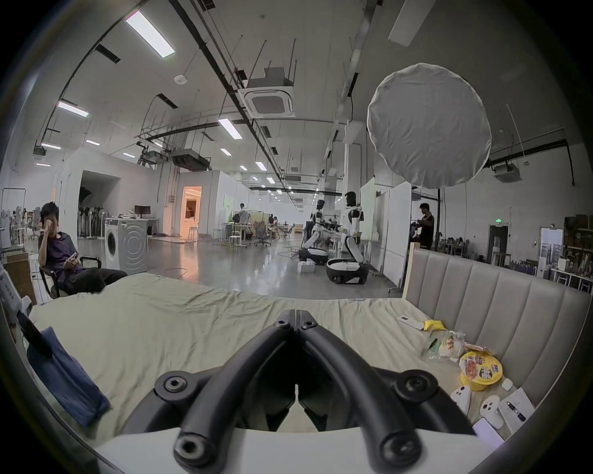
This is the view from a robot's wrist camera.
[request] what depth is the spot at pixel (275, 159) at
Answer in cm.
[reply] Approximately 739.3 cm.
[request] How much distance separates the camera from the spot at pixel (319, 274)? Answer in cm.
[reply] Approximately 326.2 cm.
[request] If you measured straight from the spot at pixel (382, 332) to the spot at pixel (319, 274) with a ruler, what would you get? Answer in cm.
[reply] Approximately 264.5 cm.
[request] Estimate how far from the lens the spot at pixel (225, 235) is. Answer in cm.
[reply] Approximately 645.8 cm.
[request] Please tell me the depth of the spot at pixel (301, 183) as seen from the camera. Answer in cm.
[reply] Approximately 724.0 cm.
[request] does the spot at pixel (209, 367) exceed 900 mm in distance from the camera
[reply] Nope.
